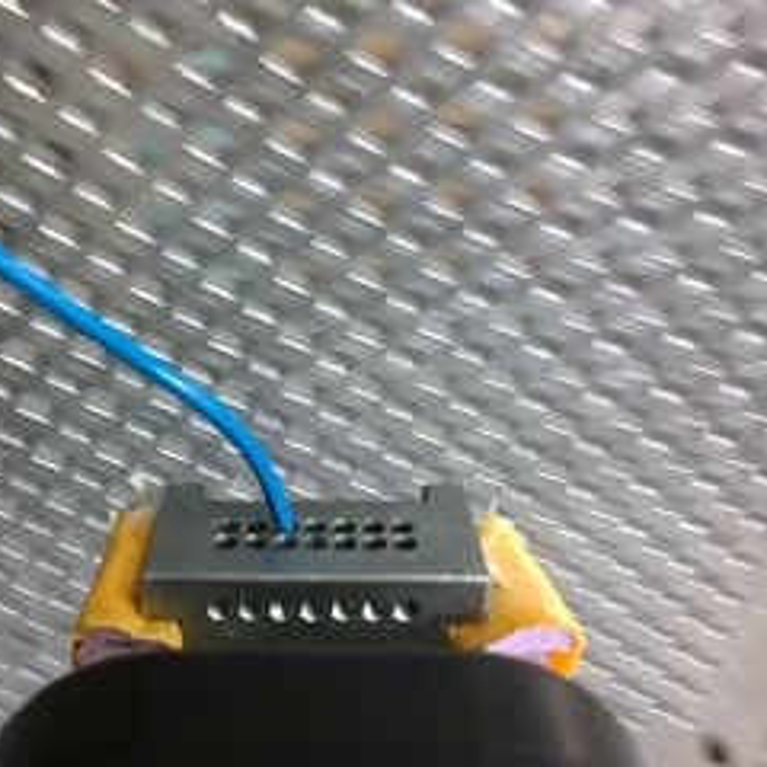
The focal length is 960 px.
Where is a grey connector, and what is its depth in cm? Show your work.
Location: (314, 560)
Opposite edges: (142, 565), (484, 565)
Apparent size = 484 - 142 = 342 px
Physical size ~ 4.0 cm
Distance from the camera = focal length * physical size / apparent size = 960 * 4.0 / 342 = 11.2 cm
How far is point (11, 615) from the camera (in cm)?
35.3
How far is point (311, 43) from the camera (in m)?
0.23
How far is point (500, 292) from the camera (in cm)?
27.0
